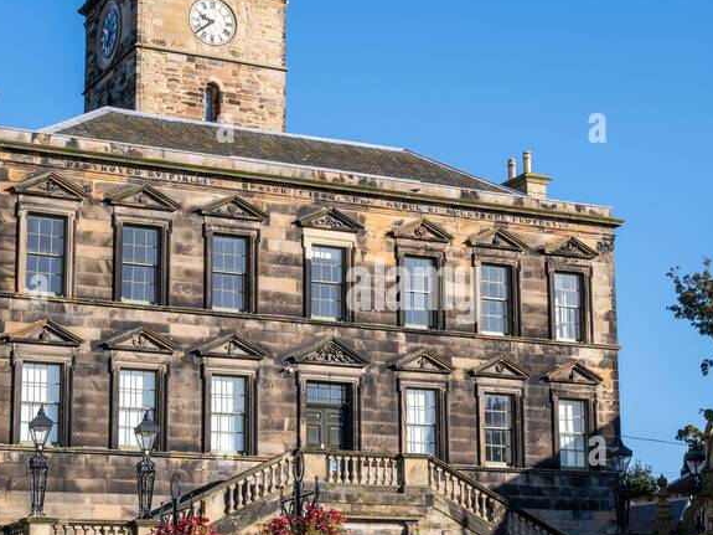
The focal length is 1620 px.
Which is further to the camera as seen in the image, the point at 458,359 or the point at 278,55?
the point at 278,55

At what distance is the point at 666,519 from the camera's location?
20.5 meters

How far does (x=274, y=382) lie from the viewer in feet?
134

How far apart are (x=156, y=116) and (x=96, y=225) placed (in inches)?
269

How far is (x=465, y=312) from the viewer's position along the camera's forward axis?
43.7 m

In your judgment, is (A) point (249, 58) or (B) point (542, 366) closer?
(B) point (542, 366)

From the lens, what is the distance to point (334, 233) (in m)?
42.6

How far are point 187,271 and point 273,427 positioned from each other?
14.6ft

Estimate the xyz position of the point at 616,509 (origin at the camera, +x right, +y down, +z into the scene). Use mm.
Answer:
(7187, 6671, 44153)

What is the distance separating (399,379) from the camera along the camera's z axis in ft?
139

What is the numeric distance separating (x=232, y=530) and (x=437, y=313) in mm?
10331

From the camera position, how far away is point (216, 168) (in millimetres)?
41390

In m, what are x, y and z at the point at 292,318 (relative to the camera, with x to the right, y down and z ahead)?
(-1.65, 1.31, 41.48)

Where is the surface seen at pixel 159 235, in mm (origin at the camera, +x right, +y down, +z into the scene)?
(-4921, -797, 40663)

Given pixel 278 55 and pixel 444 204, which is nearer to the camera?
pixel 444 204

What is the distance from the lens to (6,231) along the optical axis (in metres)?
38.7

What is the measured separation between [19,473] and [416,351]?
10986 mm

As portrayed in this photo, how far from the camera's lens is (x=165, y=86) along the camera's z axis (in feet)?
169

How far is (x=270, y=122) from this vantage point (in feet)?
175

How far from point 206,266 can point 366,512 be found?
25.4 ft

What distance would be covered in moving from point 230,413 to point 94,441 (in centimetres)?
360
